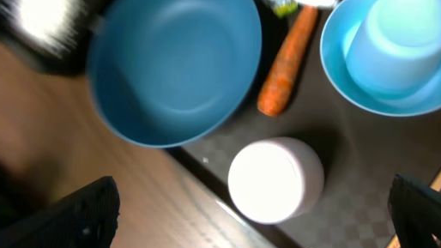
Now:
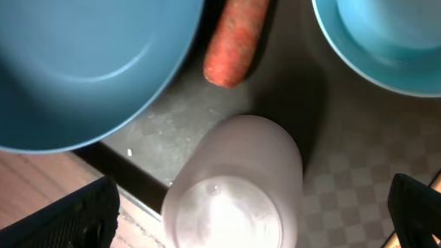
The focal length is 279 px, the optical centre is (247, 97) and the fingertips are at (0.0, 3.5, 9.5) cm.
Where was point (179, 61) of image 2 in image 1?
[241, 98]
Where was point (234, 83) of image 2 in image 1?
[276, 113]
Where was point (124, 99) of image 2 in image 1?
[204, 121]
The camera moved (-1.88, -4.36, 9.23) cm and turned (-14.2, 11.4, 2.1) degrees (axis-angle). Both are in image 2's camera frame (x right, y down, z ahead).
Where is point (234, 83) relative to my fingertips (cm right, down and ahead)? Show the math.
Match in image 1: (276, 113)
Lens distortion: small
With the camera's turn undone = (276, 113) rotated by (14.2, -11.4, -2.1) degrees = (219, 43)
Parallax in y = 43 - 83 = -40 px
Pixels from centre = 43 - 97 = -54 px
Depth = (focal length × move down - pixels from centre × move ahead) / parallax = (279 × (-4.36) - (-54) × 9.23) / (-40) = (-1216.44 - (-498.42)) / (-40) = -718.02 / (-40) = 18.0 cm
Right of the camera = (x - centre x) × depth / focal length = (234 - 247) × 18.0 / 279 = -0.8 cm
Down from the camera = (y - centre y) × depth / focal length = (83 - 97) × 18.0 / 279 = -0.9 cm
From the fingertips = (right, down, depth) - fingertips = (-0.8, -0.9, 18.0) - (0.0, 3.5, 9.5) = (-0.8, -4.4, 8.5) cm
If I closed now, would that point be between the fingertips? no
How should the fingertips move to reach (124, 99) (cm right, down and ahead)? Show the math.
Match in image 1: (204, 121)
Lens distortion: small
With the camera's turn undone = (204, 121) rotated by (14.2, -11.4, -2.1) degrees = (143, 53)
Parallax in y = 53 - 99 = -46 px
Pixels from centre = 53 - 97 = -44 px
Depth = (focal length × move down - pixels from centre × move ahead) / parallax = (279 × (-4.36) - (-44) × 9.23) / (-46) = (-1216.44 - (-406.12)) / (-46) = -810.32 / (-46) = 17.6 cm
Right of the camera = (x - centre x) × depth / focal length = (124 - 247) × 17.6 / 279 = -7.8 cm
Down from the camera = (y - centre y) × depth / focal length = (99 - 97) × 17.6 / 279 = 0.1 cm
From the fingertips = (right, down, depth) - fingertips = (-7.8, 0.1, 17.6) - (0.0, 3.5, 9.5) = (-7.8, -3.4, 8.1) cm
If I closed now, would that point be between the fingertips? no
